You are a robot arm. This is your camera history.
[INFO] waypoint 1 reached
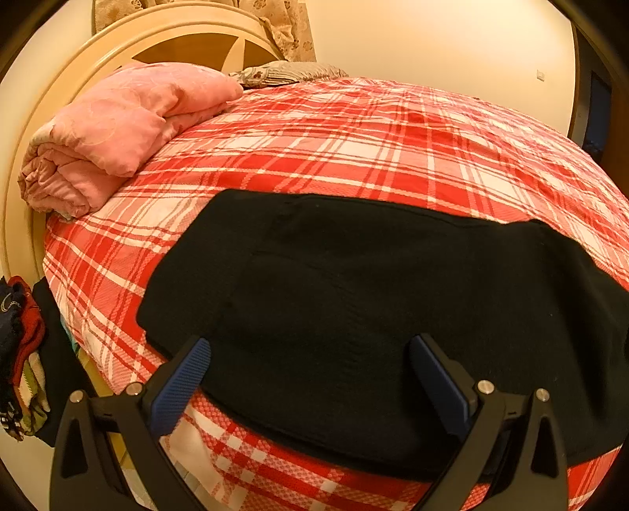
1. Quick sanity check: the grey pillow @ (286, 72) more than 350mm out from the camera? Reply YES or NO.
YES
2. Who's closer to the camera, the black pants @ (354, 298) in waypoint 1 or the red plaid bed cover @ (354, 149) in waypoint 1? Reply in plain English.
The black pants are closer.
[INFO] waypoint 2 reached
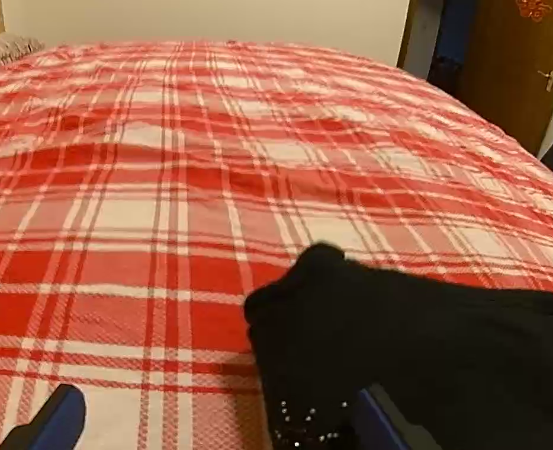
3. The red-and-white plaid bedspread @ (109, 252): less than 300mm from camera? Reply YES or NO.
YES
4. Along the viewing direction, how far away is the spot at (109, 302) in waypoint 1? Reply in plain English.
The camera is 155mm from the spot at (109, 302) in waypoint 1.
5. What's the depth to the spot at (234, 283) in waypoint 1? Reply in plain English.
Looks like 115mm.
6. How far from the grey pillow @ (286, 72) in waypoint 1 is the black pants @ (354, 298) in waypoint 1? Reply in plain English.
Straight line: 1048mm.
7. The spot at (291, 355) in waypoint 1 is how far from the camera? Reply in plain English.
About 97mm from the camera.
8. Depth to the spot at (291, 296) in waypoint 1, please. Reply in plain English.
The camera is 110mm from the spot at (291, 296) in waypoint 1.
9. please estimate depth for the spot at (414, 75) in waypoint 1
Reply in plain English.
Its depth is about 1187mm.
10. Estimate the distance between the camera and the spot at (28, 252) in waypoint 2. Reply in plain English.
Somewhere near 195mm.
